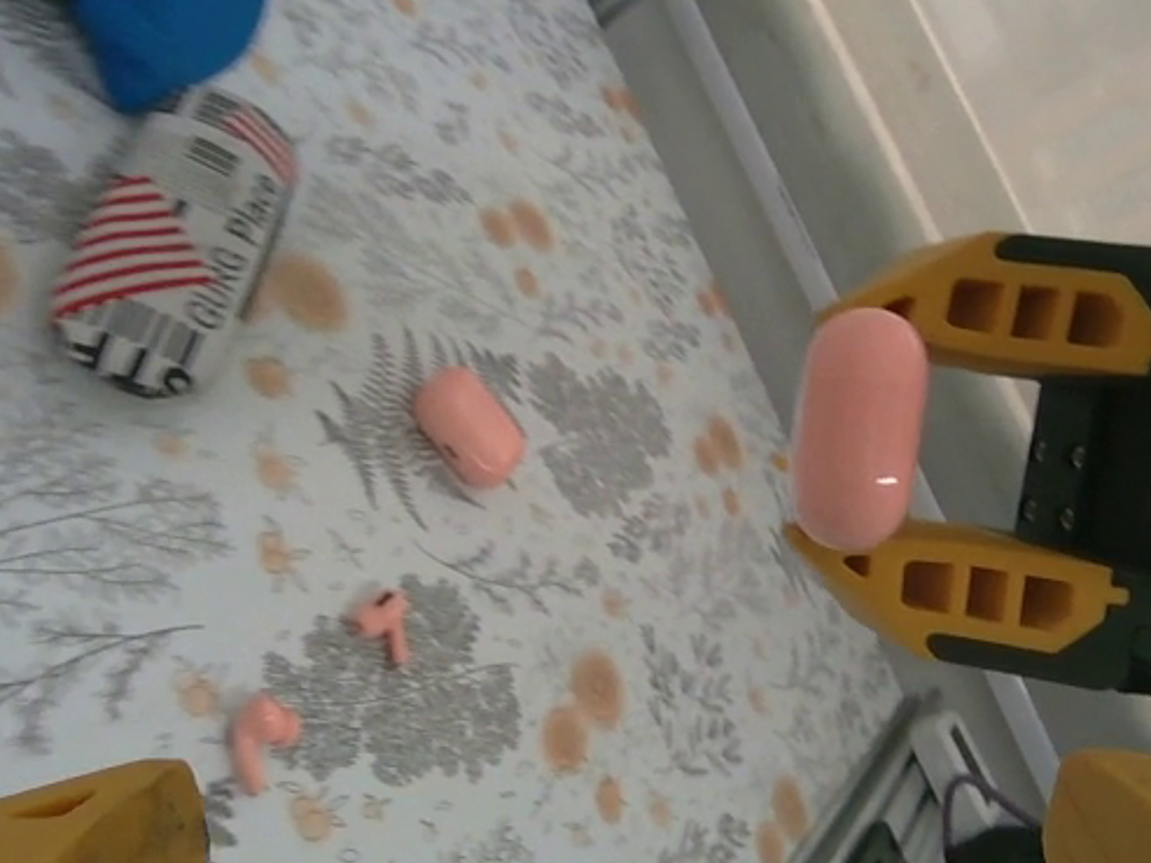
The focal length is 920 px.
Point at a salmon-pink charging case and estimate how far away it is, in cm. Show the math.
Position in the image: (862, 400)
Edge pixels: (839, 548), (876, 308)
Span in pixels = sqrt((876 - 839)^2 + (548 - 308)^2) = 243 px
True span: about 4.3 cm
Distance = focal length * true span / span in pixels = 920 * 4.3 / 243 = 16.3 cm
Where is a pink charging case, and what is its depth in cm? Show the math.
Position in the image: (463, 418)
Edge pixels: (432, 377), (507, 478)
Span in pixels = sqrt((507 - 432)^2 + (478 - 377)^2) = 126 px
True span: about 6.0 cm
Distance = focal length * true span / span in pixels = 920 * 6.0 / 126 = 43.8 cm
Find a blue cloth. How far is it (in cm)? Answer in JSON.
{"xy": [166, 5], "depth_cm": 37.6}
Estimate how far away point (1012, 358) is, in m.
0.186
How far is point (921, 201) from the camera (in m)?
0.826
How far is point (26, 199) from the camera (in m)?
0.327
